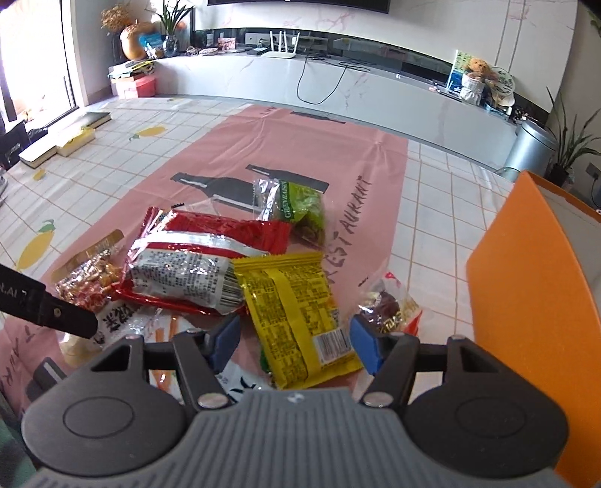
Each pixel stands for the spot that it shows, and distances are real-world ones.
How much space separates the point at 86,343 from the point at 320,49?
6.234ft

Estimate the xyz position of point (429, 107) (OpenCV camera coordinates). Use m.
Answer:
(0.727, -0.799, 1.277)

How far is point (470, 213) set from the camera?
303mm

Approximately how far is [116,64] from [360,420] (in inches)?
113.59

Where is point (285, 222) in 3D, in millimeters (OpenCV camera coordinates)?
(-9, -24, 222)

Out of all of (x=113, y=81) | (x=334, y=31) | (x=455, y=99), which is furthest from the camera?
(x=113, y=81)

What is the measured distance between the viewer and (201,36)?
1.576m

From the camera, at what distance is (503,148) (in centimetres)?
122.1

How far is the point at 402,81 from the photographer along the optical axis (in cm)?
126.5

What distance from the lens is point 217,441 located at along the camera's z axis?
0.042 metres

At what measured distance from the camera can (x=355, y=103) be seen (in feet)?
4.645

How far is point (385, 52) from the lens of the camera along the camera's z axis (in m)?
1.353

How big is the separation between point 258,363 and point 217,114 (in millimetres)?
427

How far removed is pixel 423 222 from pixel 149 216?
0.268 meters

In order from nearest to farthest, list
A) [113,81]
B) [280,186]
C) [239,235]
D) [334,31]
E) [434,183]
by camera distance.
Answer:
[239,235] < [280,186] < [434,183] < [334,31] < [113,81]

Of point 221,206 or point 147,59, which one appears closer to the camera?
point 221,206

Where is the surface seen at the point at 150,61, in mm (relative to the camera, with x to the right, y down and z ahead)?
(-1109, -1446, 1543)

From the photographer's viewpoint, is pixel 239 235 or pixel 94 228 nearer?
pixel 239 235

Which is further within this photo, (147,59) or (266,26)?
(147,59)

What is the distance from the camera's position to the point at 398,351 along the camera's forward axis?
8.0cm

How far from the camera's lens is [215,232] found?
0.625ft

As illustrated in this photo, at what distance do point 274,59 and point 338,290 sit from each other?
1637mm

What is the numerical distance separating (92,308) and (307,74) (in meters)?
1.622
